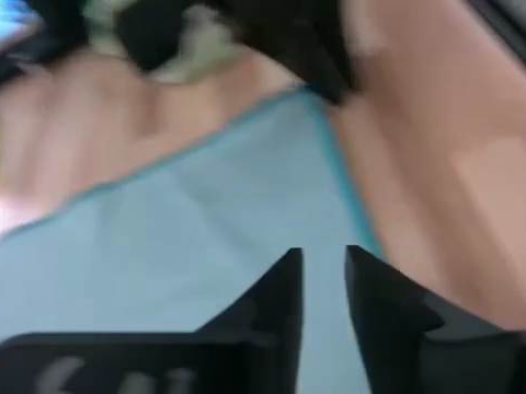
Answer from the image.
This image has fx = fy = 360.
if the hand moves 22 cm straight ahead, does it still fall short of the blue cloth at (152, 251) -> No
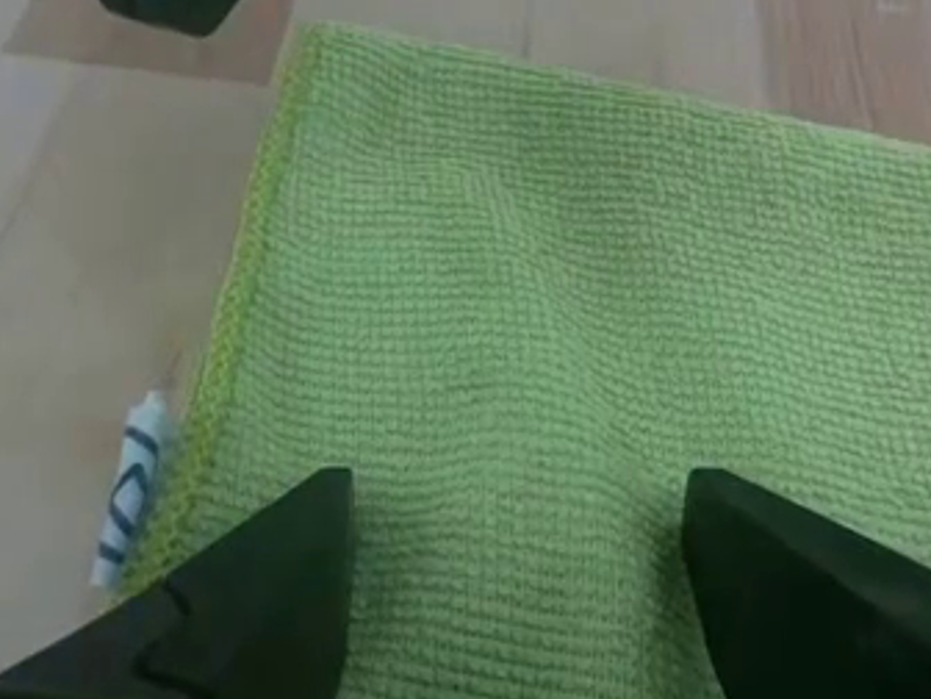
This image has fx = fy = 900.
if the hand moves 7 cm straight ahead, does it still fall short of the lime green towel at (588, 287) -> No
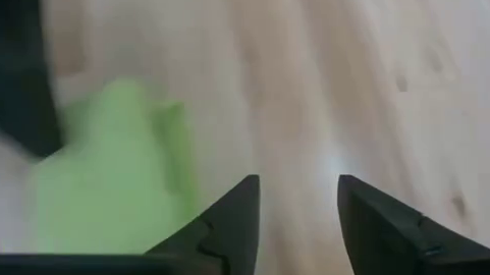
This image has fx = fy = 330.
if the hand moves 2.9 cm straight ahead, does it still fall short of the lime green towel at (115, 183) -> Yes
